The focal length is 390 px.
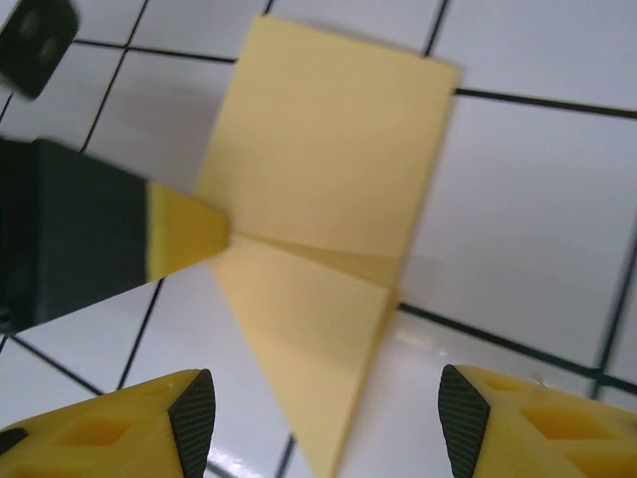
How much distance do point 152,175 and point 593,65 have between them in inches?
8.81

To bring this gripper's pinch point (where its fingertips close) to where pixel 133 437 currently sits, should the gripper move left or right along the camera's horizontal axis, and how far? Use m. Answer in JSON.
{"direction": "left", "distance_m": 0.032}

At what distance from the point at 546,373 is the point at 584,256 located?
1.83 inches

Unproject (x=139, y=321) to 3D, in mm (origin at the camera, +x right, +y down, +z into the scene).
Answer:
(-97, 42, 212)

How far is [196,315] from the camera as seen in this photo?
0.659 feet

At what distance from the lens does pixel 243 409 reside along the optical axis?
0.182 meters

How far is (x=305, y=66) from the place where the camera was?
194 mm

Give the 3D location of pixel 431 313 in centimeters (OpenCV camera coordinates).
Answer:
(4.7, 2.9, 16.2)

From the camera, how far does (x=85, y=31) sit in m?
0.280

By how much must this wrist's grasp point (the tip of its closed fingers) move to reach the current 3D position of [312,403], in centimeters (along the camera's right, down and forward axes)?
(-0.5, 3.3, 7.1)

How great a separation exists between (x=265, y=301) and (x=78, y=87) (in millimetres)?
218

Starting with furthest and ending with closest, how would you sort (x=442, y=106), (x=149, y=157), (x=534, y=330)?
(x=149, y=157)
(x=442, y=106)
(x=534, y=330)

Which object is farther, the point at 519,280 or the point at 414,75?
the point at 414,75

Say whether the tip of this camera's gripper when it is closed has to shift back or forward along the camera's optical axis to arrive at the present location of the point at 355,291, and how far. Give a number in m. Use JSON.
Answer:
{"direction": "forward", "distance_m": 0.068}

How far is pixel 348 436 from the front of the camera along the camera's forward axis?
0.536ft

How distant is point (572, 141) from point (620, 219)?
0.035 metres

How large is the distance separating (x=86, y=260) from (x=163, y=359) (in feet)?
0.315

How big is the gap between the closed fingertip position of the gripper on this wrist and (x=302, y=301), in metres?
0.077

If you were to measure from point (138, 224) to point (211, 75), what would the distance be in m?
0.136

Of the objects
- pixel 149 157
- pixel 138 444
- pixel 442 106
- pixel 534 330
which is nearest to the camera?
pixel 138 444

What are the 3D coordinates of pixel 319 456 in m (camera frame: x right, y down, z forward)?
(0.001, 0.088, 0.161)

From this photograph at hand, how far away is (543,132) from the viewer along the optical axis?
161 millimetres

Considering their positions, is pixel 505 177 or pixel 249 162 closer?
pixel 505 177

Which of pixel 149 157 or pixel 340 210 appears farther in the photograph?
pixel 149 157

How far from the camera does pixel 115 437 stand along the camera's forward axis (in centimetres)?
7.2

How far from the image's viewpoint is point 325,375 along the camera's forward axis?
0.163 m

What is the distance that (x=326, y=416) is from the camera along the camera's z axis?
16.2cm
